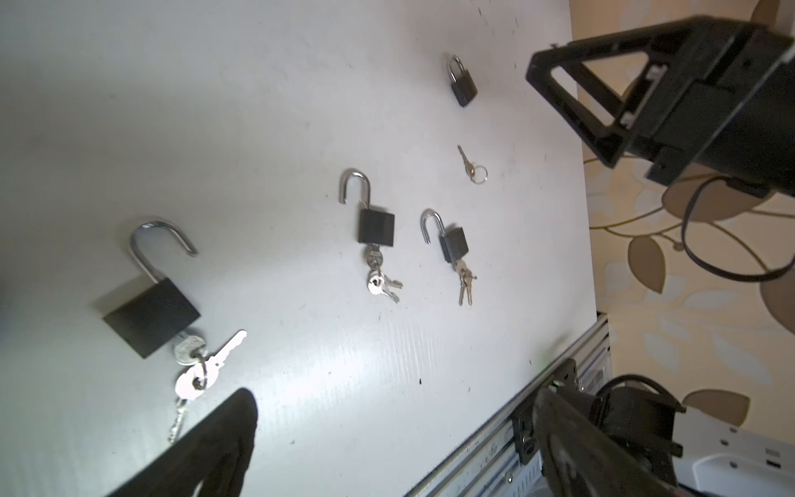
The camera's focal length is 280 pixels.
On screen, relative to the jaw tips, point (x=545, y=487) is lower.
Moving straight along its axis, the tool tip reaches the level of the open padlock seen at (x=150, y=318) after 2 inches.
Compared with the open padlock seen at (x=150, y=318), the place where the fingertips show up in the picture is lower.
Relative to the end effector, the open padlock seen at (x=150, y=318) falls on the left.
